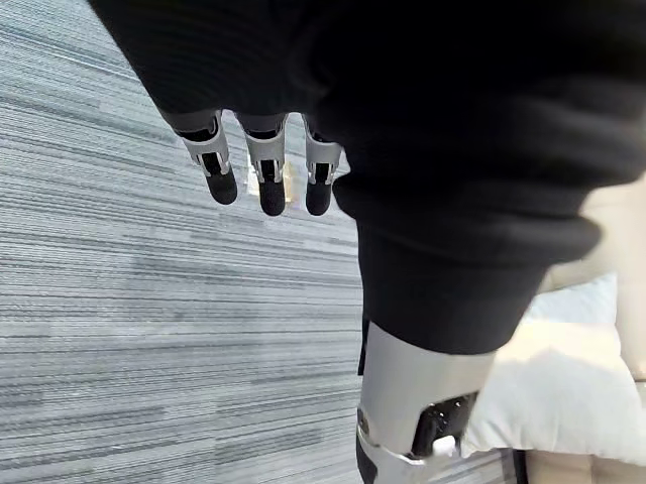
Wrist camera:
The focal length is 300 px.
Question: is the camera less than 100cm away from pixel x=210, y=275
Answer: yes

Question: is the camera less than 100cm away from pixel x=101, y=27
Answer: yes

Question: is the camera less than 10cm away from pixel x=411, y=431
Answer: yes

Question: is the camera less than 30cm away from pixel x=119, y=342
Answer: no

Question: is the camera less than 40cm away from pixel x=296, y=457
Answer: no

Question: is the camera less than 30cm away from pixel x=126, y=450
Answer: no

